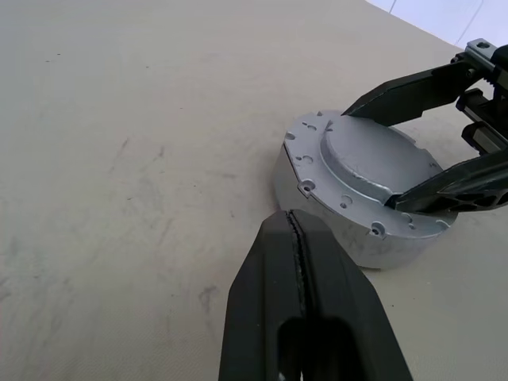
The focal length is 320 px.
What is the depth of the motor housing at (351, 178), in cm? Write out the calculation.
True size: about 8.5 cm
Opposite edges: (287, 131), (434, 238)
Size in pixels = sqrt((434 - 287)^2 + (238 - 131)^2) = 182 px
Distance from the camera = focal length * true size / size in pixels = 320 * 8.5 / 182 = 14.9 cm
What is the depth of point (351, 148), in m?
0.154
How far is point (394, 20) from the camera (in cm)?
52.4
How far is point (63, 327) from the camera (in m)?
0.108
